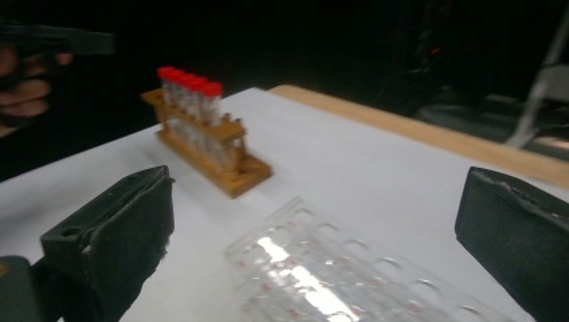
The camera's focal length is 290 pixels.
<question>What is the depth value of point [405, 218]?</question>
<answer>Roughly 30.8 cm from the viewpoint.</answer>
<question>Along the viewing direction, how far away is point [404, 213]?</question>
<answer>I'd estimate 31.3 cm.</answer>
<question>Estimate the distance between the camera and point [226, 78].</question>
<answer>I'd estimate 130.3 cm.</answer>
